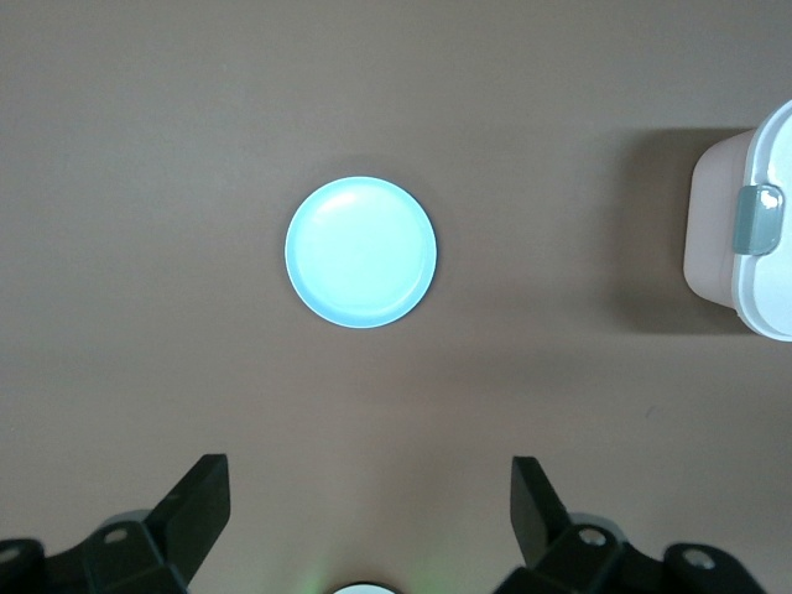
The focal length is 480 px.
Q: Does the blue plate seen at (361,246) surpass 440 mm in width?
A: No
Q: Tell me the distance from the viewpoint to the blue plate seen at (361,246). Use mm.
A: 598 mm
